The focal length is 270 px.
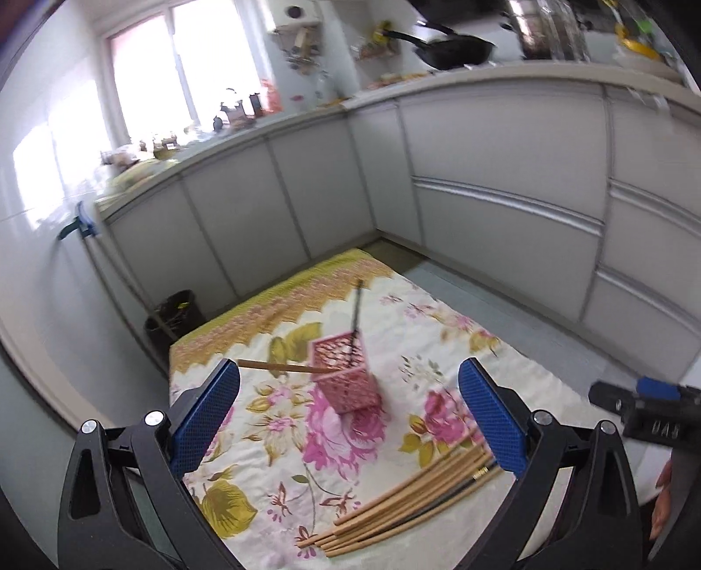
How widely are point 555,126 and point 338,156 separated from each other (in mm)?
973

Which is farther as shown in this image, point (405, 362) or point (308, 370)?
point (405, 362)

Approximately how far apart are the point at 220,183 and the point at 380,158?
69.2 centimetres

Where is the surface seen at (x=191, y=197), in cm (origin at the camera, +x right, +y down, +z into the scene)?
(-65.2, -36.8, 92.8)

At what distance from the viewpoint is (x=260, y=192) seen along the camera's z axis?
1076 millimetres

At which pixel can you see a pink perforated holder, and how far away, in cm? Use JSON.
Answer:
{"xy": [348, 378], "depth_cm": 33.1}

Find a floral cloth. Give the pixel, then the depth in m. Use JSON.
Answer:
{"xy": [272, 443], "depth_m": 0.354}

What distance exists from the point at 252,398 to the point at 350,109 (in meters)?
1.193

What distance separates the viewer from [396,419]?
0.346 meters

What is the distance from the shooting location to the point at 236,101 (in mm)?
1248

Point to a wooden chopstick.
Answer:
(280, 366)

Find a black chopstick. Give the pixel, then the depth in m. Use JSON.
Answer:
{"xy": [357, 307], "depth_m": 0.578}

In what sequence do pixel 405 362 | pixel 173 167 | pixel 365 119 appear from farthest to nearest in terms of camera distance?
pixel 365 119
pixel 173 167
pixel 405 362

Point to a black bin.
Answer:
(175, 311)

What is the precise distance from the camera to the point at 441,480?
0.822ft

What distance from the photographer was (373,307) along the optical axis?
0.564 m

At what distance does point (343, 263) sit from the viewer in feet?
2.419

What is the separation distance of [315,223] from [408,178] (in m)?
0.497

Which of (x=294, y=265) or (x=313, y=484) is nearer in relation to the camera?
(x=313, y=484)

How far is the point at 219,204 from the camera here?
39.52 inches

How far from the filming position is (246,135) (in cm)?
92.9

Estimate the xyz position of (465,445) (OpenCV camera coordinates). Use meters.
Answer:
(0.148, 0.204, 0.281)
